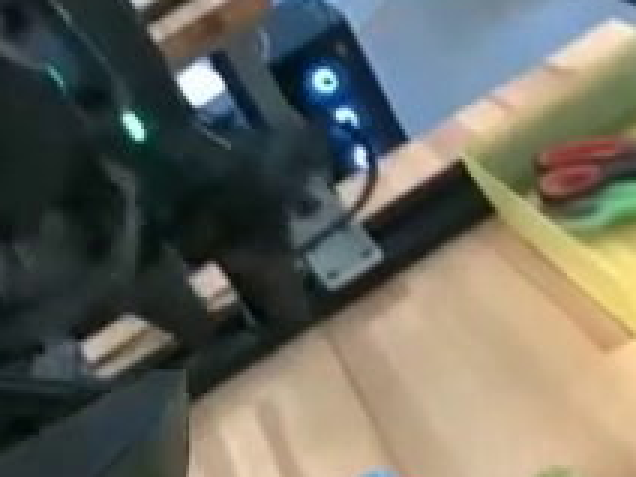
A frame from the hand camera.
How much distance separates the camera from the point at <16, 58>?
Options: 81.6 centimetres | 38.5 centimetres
38.5 centimetres
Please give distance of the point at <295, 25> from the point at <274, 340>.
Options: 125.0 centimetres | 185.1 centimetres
185.1 centimetres
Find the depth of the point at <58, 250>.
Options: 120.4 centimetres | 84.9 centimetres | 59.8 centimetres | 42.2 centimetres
42.2 centimetres
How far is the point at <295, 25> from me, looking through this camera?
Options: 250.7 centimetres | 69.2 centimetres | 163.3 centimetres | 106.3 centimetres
250.7 centimetres
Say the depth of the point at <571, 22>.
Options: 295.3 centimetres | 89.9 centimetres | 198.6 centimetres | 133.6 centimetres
295.3 centimetres
